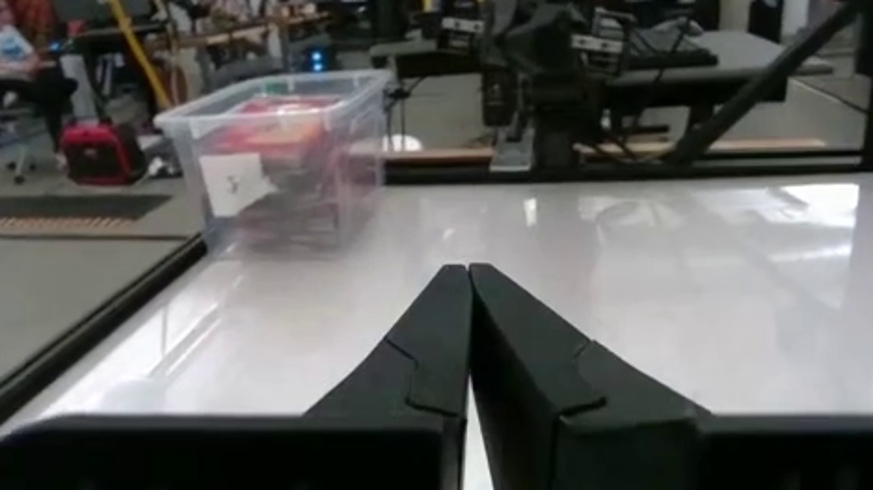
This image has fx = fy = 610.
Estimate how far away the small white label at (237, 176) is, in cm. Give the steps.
Actual size ~ 5.3 cm
Edges: (232, 155), (245, 207)
Size in pixels = sqrt((245 - 232)**2 + (207 - 155)**2) = 54 px
Depth = focal length * actual size / size in pixels = 610 * 5.3 / 54 = 59.9 cm
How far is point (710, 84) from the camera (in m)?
1.01
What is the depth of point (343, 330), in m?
0.46
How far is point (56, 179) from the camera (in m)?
4.13
